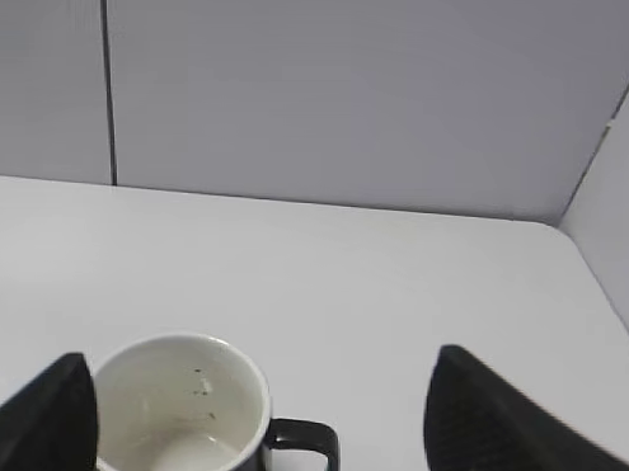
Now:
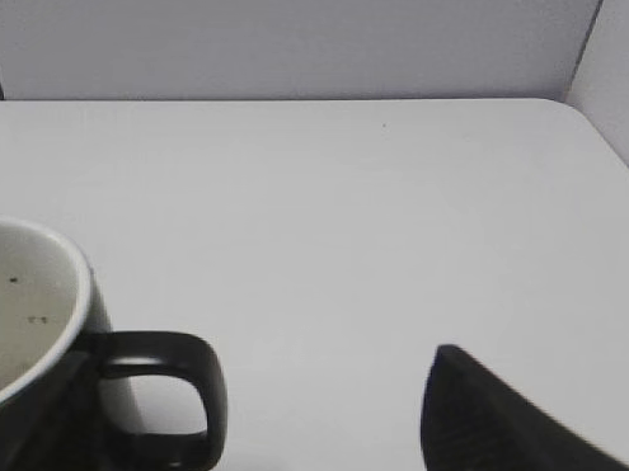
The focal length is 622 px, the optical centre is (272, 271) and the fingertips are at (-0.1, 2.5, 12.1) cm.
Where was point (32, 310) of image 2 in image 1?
[200, 388]
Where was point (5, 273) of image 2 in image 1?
[193, 366]
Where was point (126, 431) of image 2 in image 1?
out of view
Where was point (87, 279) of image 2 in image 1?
[265, 383]
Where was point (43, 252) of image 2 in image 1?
[226, 357]
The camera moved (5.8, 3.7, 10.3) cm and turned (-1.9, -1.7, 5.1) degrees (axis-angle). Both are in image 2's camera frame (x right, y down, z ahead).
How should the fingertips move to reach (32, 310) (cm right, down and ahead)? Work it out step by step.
Same point in image 1: (200, 388)
Lens distortion: small
With the camera's turn undone = (200, 388) rotated by (1.9, 1.7, -5.1) degrees = (229, 372)
Shift in x = 229 - 32 = 197 px
Pixels from centre = 229 - 272 = -43 px
Depth = (focal length × move right - pixels from centre × move ahead) / shift = (622 × 5.8 - (-43) × 10.3) / 197 = (3607.6 - (-442.9)) / 197 = 4050.5 / 197 = 20.6 cm
Right of the camera = (x - centre x) × depth / focal length = (32 - 272) × 20.6 / 622 = -7.9 cm
Down from the camera = (y - centre y) × depth / focal length = (310 - 271) × 20.6 / 622 = 1.3 cm
Offset = (right, down, depth) - fingertips = (-7.9, 1.3, 20.6) - (-0.1, 2.5, 12.1) = (-7.8, -1.2, 8.5) cm
Would the fingertips close on that exact spot? no
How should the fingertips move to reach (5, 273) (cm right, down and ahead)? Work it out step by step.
Same point in image 1: (193, 366)
Lens distortion: small
With the camera's turn undone = (193, 366) rotated by (1.9, 1.7, -5.1) degrees = (220, 351)
Shift in x = 220 - 5 = 215 px
Pixels from centre = 220 - 272 = -52 px
Depth = (focal length × move right - pixels from centre × move ahead) / shift = (622 × 5.8 - (-52) × 10.3) / 215 = (3607.6 - (-535.6)) / 215 = 4143.2 / 215 = 19.3 cm
Right of the camera = (x - centre x) × depth / focal length = (5 - 272) × 19.3 / 622 = -8.3 cm
Down from the camera = (y - centre y) × depth / focal length = (273 - 271) × 19.3 / 622 = 0.1 cm
Offset = (right, down, depth) - fingertips = (-8.3, 0.1, 19.3) - (-0.1, 2.5, 12.1) = (-8.2, -2.4, 7.2) cm
Would the fingertips close on that exact spot? no
